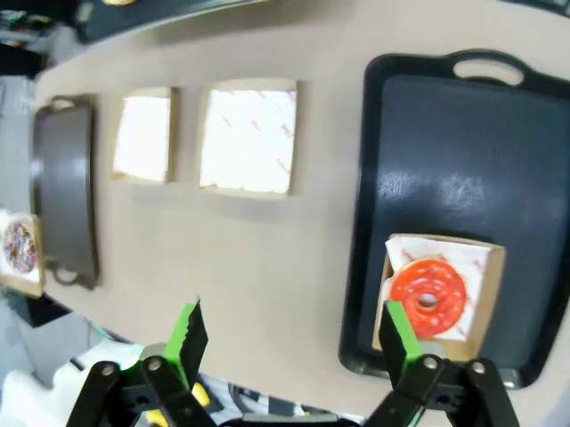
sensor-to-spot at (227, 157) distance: 42.8 cm.
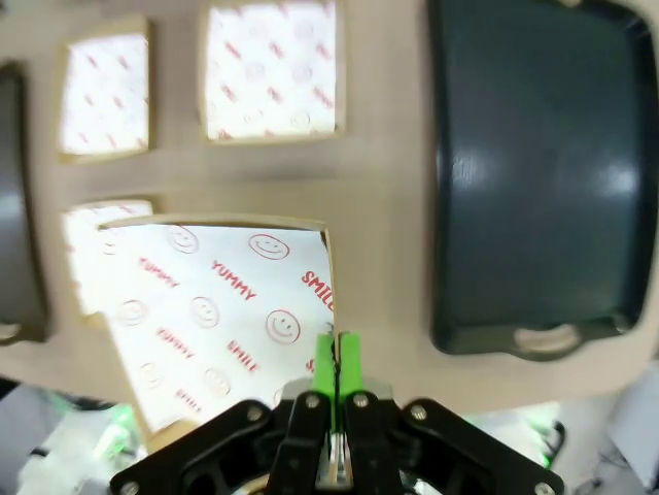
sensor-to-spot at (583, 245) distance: 35.1 cm.
